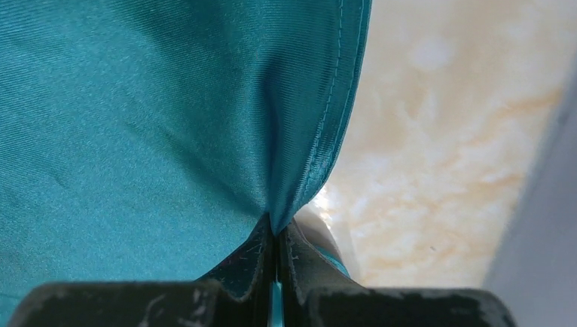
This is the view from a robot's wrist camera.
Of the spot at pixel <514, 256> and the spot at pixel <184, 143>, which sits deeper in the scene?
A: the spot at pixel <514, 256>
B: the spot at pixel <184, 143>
A
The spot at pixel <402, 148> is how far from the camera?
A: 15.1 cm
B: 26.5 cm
A
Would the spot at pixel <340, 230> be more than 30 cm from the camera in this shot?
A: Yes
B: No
B
